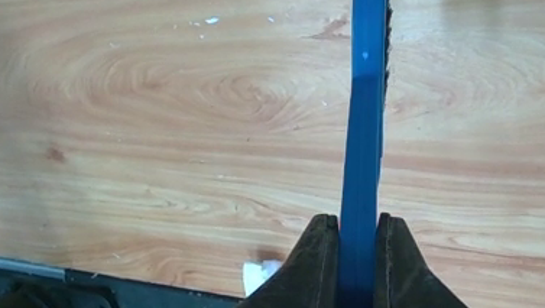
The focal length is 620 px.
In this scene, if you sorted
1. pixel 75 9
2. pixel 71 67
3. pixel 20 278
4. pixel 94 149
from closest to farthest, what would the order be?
1. pixel 75 9
2. pixel 71 67
3. pixel 94 149
4. pixel 20 278

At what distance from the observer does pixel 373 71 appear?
0.114 metres

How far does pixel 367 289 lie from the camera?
0.105 meters

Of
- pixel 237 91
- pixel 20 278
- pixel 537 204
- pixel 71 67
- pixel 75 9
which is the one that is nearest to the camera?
pixel 537 204

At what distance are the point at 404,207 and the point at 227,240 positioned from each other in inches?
5.58

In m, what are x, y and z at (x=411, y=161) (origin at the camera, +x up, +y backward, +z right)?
(-0.004, -0.336, 0.077)

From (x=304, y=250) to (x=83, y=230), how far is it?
43.9 cm

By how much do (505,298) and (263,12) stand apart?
8.48 inches

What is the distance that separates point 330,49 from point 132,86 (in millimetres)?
147

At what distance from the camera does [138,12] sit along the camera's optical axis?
37.8 cm

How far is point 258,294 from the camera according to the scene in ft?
0.311

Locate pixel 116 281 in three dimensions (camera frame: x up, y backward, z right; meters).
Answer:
(-0.105, -0.533, -0.126)

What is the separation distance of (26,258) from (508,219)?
43.7 centimetres

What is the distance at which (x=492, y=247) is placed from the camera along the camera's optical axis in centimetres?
33.9

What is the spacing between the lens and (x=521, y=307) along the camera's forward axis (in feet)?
1.145

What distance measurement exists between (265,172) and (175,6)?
113 millimetres

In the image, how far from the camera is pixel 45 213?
21.00 inches

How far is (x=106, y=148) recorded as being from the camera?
0.455 meters

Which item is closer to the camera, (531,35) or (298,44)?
(531,35)

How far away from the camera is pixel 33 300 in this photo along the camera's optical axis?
58.6 cm

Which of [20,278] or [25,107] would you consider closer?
[25,107]

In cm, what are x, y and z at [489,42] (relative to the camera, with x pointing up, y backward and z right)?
(5.3, -28.2, 10.3)

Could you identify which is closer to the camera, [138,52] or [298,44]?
[298,44]
